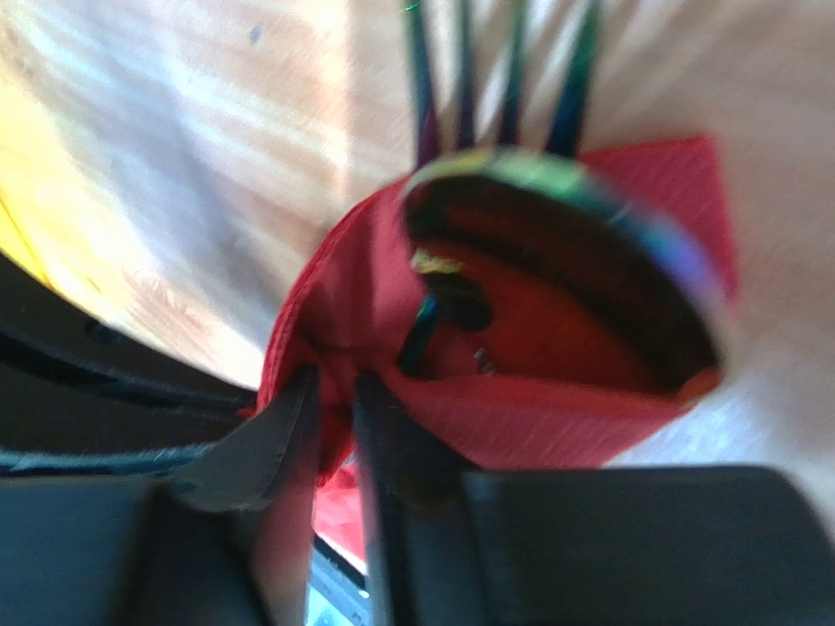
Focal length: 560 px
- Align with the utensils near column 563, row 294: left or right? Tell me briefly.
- Hmm, right.
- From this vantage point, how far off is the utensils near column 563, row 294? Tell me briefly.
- Somewhere near 8.0cm.
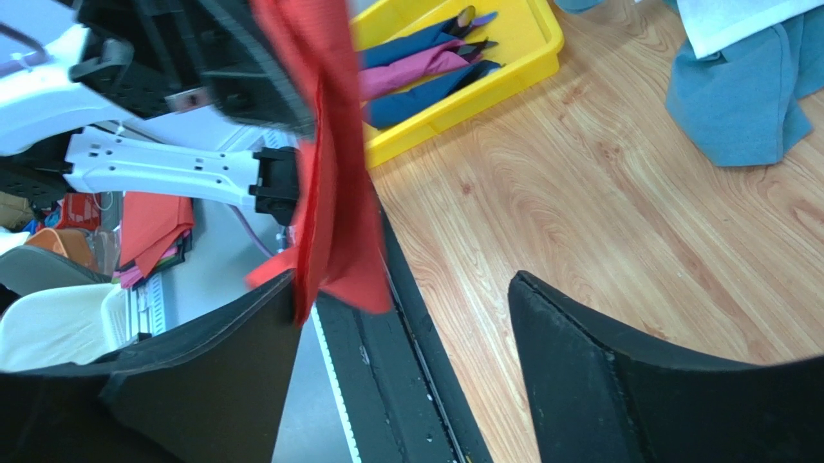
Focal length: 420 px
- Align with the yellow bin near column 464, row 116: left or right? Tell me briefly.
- Hmm, right.
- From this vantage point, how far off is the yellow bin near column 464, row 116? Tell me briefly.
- Somewhere near 55.2cm.
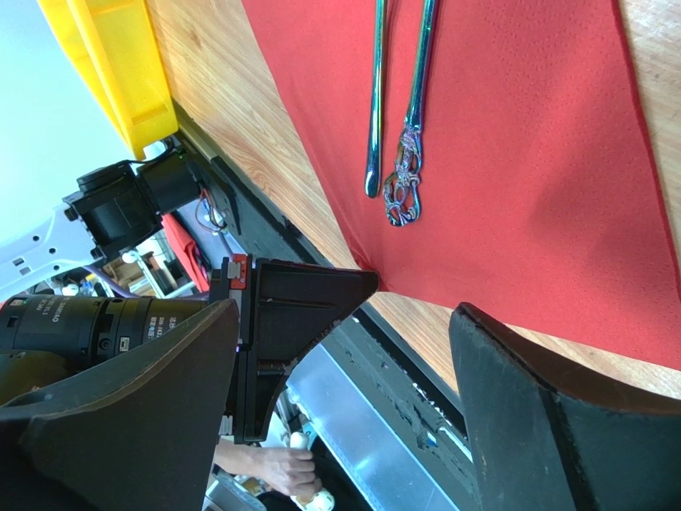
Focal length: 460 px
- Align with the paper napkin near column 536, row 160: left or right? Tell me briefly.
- Hmm, right.
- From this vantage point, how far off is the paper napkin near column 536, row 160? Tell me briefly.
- Somewhere near 15.2cm.
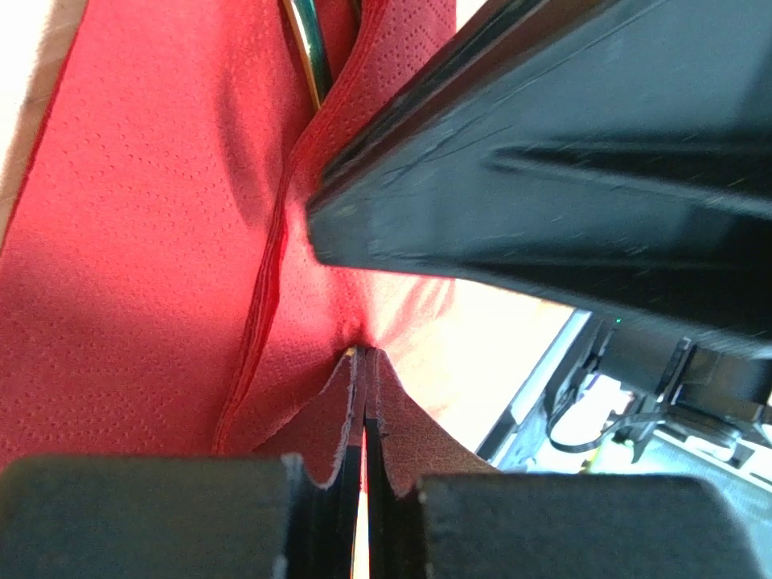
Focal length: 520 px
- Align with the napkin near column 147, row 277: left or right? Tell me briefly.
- Hmm, left.
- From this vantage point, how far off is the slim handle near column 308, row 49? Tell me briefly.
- Somewhere near 9.3cm.
